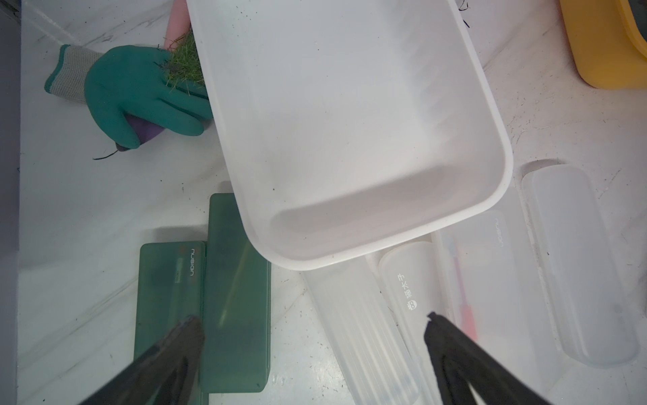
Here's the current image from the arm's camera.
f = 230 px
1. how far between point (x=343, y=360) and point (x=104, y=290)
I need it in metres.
Somewhere around 0.294 m.
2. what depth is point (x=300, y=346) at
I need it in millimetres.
It's about 263 mm away.
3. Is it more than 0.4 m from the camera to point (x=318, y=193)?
No.
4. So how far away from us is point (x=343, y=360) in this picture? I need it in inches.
That's 10.2 in.
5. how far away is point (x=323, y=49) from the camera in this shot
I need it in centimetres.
Its depth is about 29.1 cm.
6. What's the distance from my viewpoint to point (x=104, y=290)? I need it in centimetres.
The camera is 27.0 cm from point (x=104, y=290).
